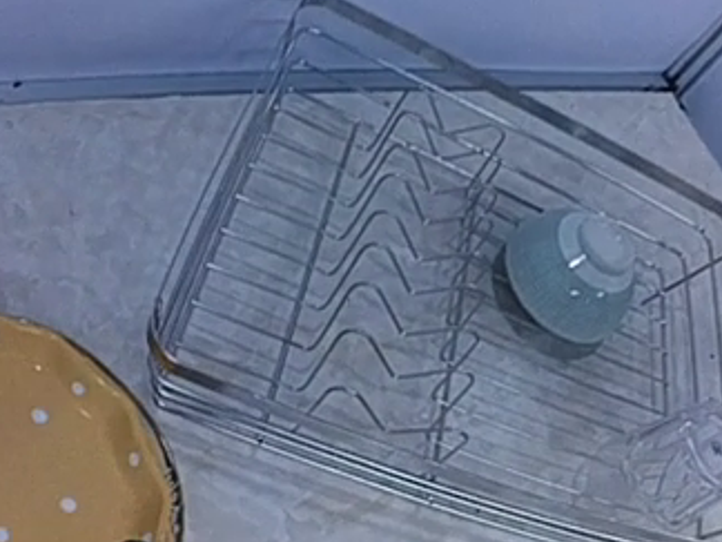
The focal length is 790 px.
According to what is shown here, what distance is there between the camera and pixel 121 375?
1.476ft

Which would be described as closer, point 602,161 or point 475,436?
point 475,436

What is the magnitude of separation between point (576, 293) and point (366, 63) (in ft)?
0.814

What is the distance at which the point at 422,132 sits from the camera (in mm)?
667

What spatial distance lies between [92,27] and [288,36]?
0.144m

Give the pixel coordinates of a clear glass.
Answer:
(683, 456)

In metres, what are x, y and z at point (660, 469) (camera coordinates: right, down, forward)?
(0.229, 0.159, 0.573)

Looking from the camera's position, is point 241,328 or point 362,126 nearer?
point 241,328

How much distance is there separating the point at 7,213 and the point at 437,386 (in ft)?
1.006

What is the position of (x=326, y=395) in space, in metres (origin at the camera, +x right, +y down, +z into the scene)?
(-0.023, 0.079, 0.498)

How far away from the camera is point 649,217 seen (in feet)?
2.431

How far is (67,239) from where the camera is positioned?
1.574 feet

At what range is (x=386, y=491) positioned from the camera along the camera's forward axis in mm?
478

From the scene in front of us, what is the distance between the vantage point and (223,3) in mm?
556

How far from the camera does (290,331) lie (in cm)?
51.1

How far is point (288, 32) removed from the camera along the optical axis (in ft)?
1.694

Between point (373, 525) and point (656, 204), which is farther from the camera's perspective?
point (656, 204)

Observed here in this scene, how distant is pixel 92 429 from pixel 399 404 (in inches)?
8.44

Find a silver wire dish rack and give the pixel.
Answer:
(219, 195)

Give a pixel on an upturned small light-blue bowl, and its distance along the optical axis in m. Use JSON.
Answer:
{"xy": [571, 275], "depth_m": 0.548}
